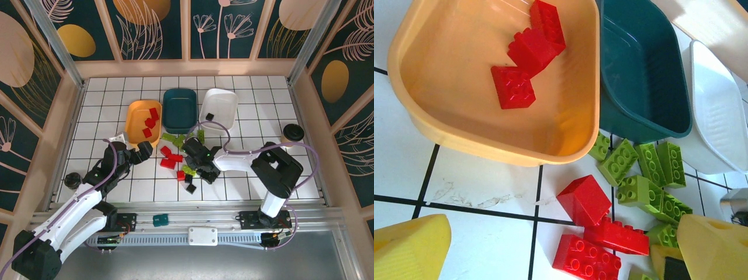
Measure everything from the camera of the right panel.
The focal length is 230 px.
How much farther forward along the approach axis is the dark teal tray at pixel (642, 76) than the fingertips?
That'd be 34.1 centimeters.
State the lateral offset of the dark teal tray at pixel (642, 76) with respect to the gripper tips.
Best guess: 14.0 centimeters to the right.
